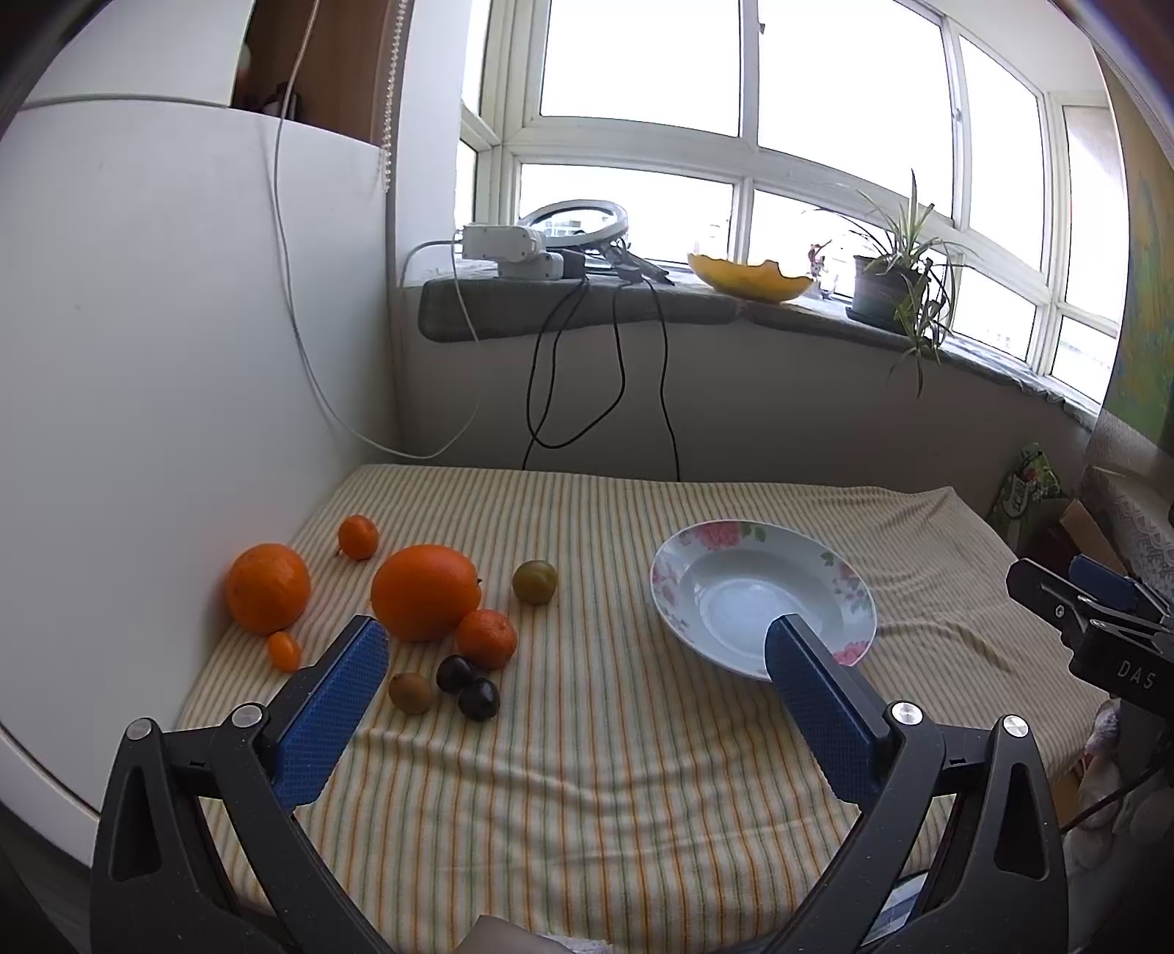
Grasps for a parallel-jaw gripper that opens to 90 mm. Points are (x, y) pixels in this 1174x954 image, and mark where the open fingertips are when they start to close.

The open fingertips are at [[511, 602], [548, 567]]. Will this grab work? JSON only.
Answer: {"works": true}

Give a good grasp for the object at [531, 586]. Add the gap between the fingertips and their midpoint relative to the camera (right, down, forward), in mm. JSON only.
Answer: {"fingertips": [[504, 588], [564, 590]], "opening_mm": 44, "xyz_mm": [-33, 75, 329]}

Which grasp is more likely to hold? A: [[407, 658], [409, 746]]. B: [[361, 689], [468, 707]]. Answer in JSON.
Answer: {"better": "A", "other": "blocked"}

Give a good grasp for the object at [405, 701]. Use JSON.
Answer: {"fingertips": [[399, 729], [426, 670]]}

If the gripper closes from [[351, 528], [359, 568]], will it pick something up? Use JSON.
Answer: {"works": true}

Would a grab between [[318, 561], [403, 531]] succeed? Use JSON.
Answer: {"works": true}

